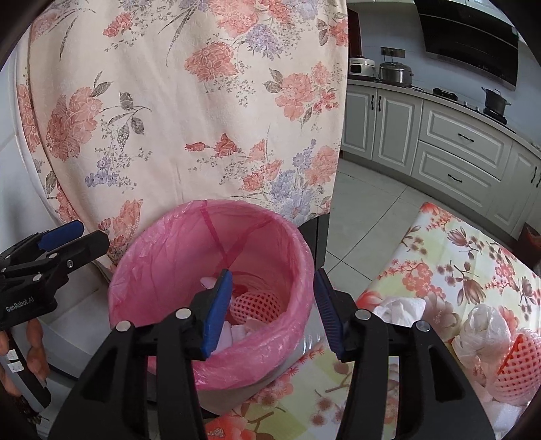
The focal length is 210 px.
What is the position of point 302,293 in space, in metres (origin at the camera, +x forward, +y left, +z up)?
(0.171, -0.026, -0.059)

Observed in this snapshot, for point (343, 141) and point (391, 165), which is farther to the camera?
point (343, 141)

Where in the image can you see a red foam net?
(521, 359)

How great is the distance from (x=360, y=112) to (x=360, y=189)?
26.29 inches

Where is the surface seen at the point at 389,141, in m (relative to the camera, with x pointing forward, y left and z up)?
(1.395, -0.945, 0.661)

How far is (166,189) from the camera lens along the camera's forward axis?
323 mm

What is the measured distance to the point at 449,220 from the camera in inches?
12.15

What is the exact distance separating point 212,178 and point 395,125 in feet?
5.073

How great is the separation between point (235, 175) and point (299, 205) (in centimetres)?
23.0

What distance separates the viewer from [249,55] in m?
0.277

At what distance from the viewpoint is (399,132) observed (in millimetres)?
1275

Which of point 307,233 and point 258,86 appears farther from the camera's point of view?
point 307,233

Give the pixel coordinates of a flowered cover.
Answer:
(456, 270)

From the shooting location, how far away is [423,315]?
19.6cm

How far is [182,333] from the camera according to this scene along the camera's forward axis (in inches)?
2.62

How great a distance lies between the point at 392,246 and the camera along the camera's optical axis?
1046mm

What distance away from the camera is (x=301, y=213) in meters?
0.589

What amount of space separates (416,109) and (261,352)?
1.673 meters

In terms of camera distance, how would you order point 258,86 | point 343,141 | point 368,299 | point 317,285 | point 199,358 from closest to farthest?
1. point 199,358
2. point 317,285
3. point 368,299
4. point 258,86
5. point 343,141
